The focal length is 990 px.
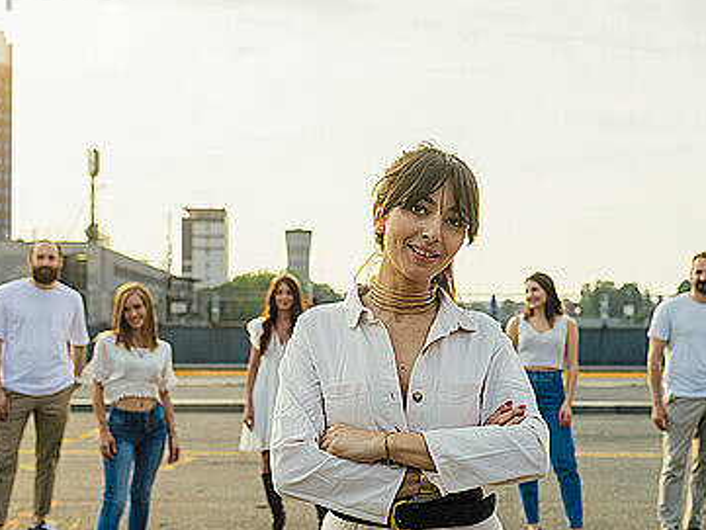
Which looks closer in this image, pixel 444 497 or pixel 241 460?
pixel 444 497

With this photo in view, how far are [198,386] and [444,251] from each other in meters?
20.3

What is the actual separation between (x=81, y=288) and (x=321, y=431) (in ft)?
200

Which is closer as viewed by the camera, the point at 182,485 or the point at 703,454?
the point at 703,454

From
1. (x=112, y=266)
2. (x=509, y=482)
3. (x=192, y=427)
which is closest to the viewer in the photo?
(x=509, y=482)

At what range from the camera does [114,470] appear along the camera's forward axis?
5.81 metres

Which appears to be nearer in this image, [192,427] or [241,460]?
[241,460]

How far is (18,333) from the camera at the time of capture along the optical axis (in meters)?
6.84

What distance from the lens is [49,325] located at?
6.92 metres

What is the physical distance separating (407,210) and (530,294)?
16.1 feet

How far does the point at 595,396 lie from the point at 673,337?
41.8ft

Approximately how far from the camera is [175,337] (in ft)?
103

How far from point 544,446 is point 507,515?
5.76 meters

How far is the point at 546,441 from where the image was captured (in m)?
2.40

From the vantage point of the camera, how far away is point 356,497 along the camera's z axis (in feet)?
7.41

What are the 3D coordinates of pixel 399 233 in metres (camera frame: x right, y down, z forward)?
(0.11, -0.07, 2.36)

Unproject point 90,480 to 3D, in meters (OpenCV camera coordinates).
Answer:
(-2.52, 2.08, 9.59)

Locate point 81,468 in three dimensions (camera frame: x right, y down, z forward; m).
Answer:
(-2.82, 2.12, 10.35)

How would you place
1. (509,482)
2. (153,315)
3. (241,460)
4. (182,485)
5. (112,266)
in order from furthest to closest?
1. (112,266)
2. (241,460)
3. (182,485)
4. (153,315)
5. (509,482)

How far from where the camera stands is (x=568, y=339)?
6.99 meters

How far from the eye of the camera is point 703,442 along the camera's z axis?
22.2 feet

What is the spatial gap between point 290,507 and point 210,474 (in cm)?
188

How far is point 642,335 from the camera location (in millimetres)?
30421
